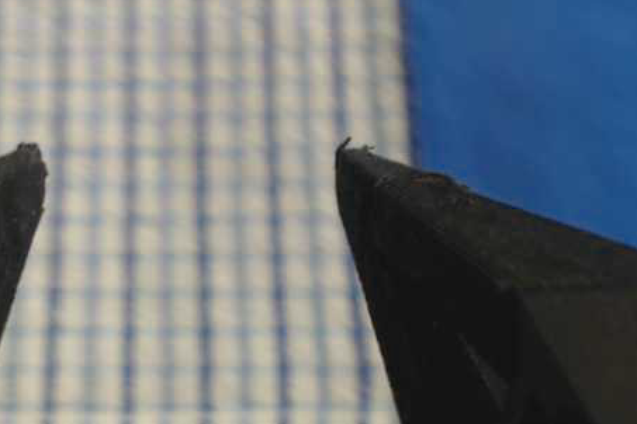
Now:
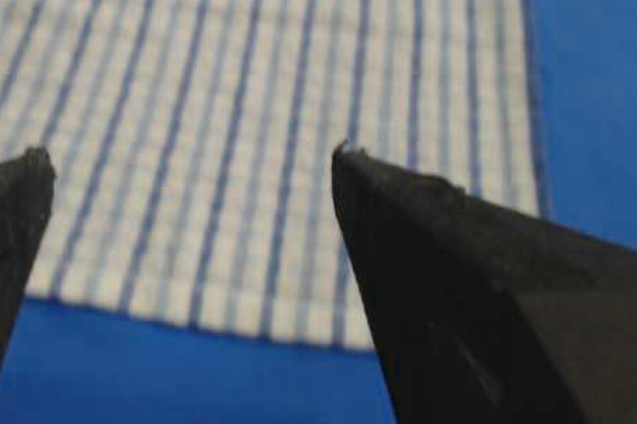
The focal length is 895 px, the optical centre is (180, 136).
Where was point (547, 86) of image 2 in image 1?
[423, 40]
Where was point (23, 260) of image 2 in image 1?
on the gripper
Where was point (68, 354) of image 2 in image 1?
out of view
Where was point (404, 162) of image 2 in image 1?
[259, 181]
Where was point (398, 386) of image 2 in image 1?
on the gripper
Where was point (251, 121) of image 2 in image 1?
[74, 152]
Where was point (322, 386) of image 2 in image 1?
out of view
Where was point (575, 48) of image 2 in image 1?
out of view
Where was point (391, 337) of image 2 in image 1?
on the gripper
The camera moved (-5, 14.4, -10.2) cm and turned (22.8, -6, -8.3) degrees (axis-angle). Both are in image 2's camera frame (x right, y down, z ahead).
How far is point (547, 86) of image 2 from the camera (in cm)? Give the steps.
Same point in image 1: (423, 40)
Lens distortion: small
Corrected for the turn = (423, 40) rotated by (-22.8, 6, 8.3) degrees = (527, 454)
Parallax in y = 454 - 86 = 368 px
Pixels from centre = 454 - 136 = 318 px
Depth = (focal length * move down - pixels from centre * move ahead) / parallax = (895 * 14.4 - 318 * (-10.2)) / 368 = (12888 - (-3243.6)) / 368 = 16131.6 / 368 = 43.8 cm
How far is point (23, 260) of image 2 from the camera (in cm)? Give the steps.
Same point in image 1: it moves with the camera, so can't triangulate
Depth ≈ 15.0 cm
